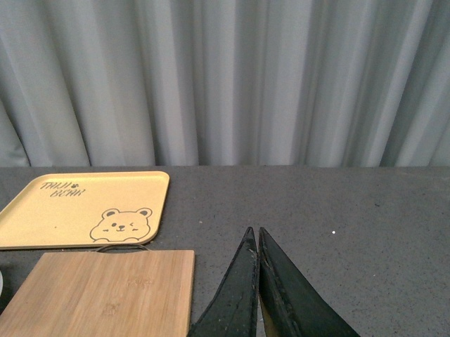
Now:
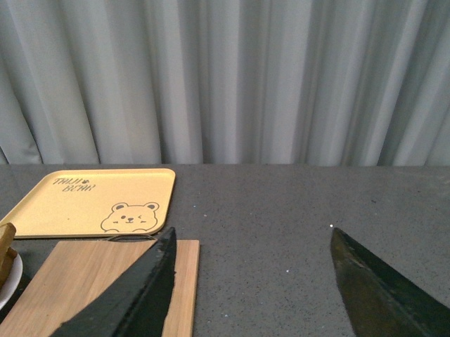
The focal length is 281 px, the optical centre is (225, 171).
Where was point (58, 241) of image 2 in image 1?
[44, 253]
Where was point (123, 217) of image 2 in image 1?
[114, 224]
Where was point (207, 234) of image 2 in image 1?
[202, 242]
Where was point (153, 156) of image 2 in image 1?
[146, 157]
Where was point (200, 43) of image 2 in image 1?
[194, 39]
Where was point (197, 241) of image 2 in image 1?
[192, 251]
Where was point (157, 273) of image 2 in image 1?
on the gripper
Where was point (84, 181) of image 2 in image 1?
[73, 185]
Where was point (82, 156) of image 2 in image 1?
[72, 159]
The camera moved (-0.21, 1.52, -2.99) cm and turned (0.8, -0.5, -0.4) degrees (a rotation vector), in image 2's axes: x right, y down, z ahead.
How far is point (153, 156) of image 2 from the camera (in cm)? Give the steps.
Same point in image 1: (146, 157)
Lens distortion: small
With the camera's turn undone = (146, 157) rotated by (-0.8, 0.5, 0.4) degrees = (149, 160)
Shift in x = 149 − 153 = -4 px, too small to triangulate
Depth by eye ≈ 73.3 cm
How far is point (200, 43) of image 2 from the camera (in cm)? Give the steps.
Same point in image 1: (194, 39)
Lens distortion: small
With the camera's turn undone = (194, 39) rotated by (-0.8, 0.5, 0.4) degrees = (198, 44)
Shift in x = 198 − 200 = -2 px, too small to triangulate
Depth by eye ≈ 62.7 cm
